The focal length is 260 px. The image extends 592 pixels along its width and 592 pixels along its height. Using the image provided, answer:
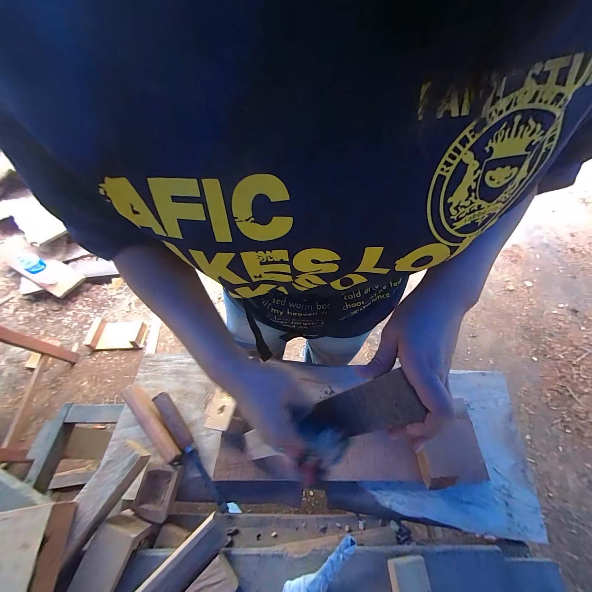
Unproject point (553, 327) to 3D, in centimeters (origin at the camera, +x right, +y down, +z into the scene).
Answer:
(148.8, 18.1, 147.4)

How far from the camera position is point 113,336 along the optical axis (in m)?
1.380

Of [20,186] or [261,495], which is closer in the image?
[261,495]

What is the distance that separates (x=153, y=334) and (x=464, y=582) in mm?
1447

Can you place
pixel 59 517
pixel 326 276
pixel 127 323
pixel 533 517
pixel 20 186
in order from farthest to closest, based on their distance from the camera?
pixel 20 186, pixel 127 323, pixel 533 517, pixel 59 517, pixel 326 276

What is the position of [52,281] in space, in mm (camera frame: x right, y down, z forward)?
(-1437, -86, 1504)

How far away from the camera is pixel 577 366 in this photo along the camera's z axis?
1332mm

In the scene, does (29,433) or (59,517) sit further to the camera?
(29,433)

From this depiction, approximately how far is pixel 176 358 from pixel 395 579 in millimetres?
569

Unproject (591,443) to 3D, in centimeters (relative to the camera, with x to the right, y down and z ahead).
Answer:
(131.5, 65.5, 113.6)

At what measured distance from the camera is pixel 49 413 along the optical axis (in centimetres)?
117.4

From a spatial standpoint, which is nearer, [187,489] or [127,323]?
[187,489]

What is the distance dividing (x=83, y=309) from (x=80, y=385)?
19.18 inches

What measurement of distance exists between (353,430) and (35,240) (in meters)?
2.159

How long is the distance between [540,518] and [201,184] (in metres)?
0.764

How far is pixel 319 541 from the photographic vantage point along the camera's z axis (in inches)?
18.22

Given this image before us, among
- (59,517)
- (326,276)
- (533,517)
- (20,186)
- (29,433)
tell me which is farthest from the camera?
(20,186)

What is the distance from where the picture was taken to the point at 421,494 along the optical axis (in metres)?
0.480

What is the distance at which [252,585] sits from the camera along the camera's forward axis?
387 millimetres

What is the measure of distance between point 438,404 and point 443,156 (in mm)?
186

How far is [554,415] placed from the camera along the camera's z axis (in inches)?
47.05

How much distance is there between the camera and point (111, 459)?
441 mm

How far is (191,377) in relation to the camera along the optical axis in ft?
1.967
